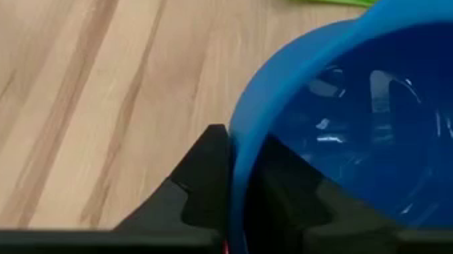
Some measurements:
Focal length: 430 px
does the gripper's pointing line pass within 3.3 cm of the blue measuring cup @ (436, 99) No
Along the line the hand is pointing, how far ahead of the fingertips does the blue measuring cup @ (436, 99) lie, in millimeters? 6 mm
